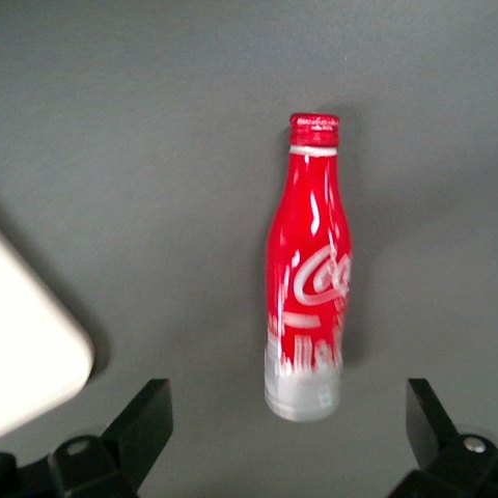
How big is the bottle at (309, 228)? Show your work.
True span ≈ 18.1 cm
Opposite edges: (301, 421), (315, 114)
Span in the image = √((315 - 301)² + (421 - 114)²) = 307 px
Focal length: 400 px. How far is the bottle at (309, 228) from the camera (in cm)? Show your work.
Depth = focal length × true span / span in the image = 400 × 18.1 / 307 = 23.6 cm
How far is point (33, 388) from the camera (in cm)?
27.4
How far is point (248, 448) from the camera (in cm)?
30.8
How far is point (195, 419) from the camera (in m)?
0.297
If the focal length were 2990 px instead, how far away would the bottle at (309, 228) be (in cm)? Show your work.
Depth = focal length × true span / span in the image = 2990 × 18.1 / 307 = 176.3 cm
